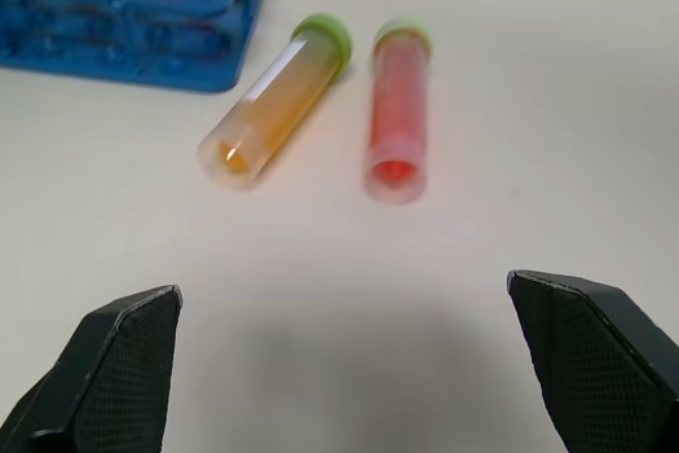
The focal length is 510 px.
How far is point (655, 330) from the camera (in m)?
0.069
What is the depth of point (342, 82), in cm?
26.7
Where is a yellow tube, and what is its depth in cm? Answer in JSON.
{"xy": [277, 101], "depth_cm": 23.3}
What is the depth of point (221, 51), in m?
0.260
